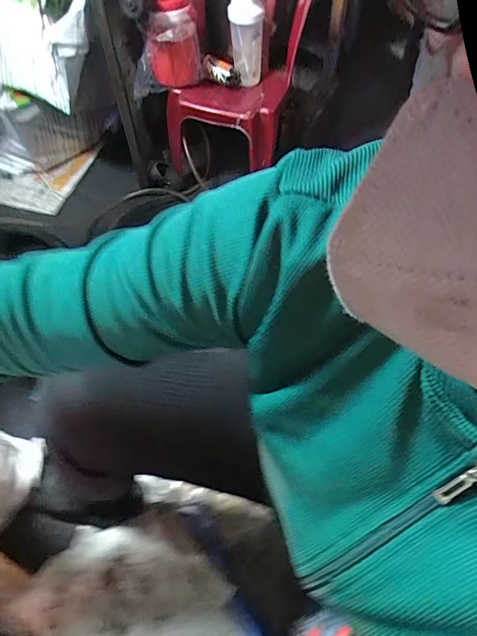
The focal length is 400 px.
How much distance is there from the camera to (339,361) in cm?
21.6

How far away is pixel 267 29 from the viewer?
49.45 inches

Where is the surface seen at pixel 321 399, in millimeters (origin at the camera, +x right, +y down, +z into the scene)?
(48, 47, 231)

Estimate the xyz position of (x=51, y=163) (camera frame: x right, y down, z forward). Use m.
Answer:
(-0.621, -0.514, 1.351)

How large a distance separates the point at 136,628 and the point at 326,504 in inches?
16.95

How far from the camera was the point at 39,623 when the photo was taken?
1.695 ft

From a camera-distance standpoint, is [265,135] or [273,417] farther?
[265,135]

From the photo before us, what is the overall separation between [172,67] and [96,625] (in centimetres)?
131.2

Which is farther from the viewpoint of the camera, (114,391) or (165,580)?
(165,580)

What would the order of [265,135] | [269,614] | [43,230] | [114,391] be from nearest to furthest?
[114,391] < [269,614] < [43,230] < [265,135]

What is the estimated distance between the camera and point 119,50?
1243mm

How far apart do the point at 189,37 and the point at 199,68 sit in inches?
3.54

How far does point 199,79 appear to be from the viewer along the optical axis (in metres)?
1.253

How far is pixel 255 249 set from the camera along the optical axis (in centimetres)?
20.5

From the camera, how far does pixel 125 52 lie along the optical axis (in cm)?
107.4

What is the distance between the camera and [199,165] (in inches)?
55.26

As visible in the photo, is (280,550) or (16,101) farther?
(16,101)

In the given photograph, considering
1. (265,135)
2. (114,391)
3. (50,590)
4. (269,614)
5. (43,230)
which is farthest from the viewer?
(265,135)

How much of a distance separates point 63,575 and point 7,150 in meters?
1.239

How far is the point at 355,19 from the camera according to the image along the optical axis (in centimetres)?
187.6

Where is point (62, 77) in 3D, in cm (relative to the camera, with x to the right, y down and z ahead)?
(-43.9, -60.0, 101.1)

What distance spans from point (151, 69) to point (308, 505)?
50.25 inches

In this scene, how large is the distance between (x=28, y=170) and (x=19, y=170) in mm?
26
